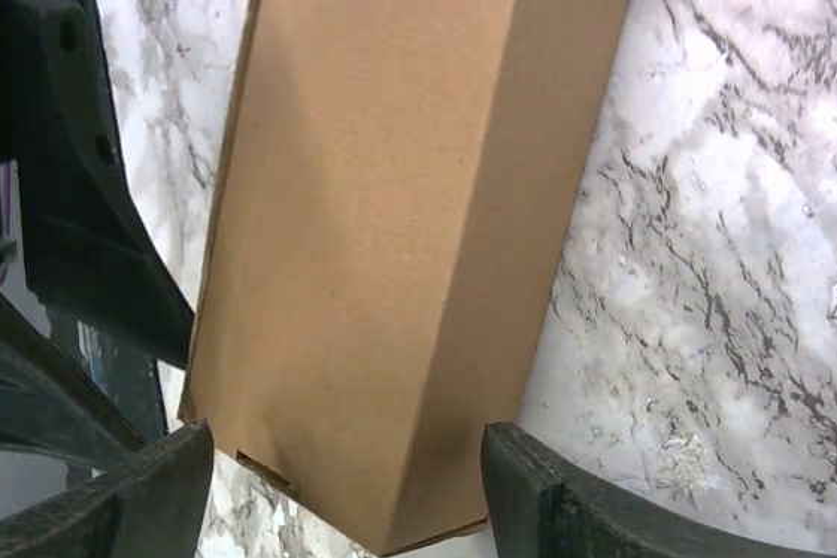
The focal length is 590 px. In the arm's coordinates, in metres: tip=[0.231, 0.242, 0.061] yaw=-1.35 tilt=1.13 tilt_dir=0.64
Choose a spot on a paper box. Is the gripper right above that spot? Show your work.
Paper box: pixel (400, 255)
Going straight down, the gripper lands at: (346, 432)
Error right in the picture: about 0.022 m
Error up in the picture: about 0.041 m
Picture right, in the arm's axes = (cos(yaw), sin(yaw)) = (cos(-1.35), sin(-1.35)) = (0.219, -0.976)
Picture up, in the arm's axes = (-sin(yaw), cos(yaw)) = (0.976, 0.219)
Move = error right * picture right + error up * picture up = 0.022 * (0.219, -0.976) + 0.041 * (0.976, 0.219) = (0.045, -0.012) m
Goal = tip + move = (0.231, 0.242) + (0.045, -0.012) = (0.276, 0.230) m
Distance to move = sqrt(0.045^2 + (-0.012)^2) = 0.047 m
Lined up (within 0.02 m)? 0.047 >= 0.02, so no
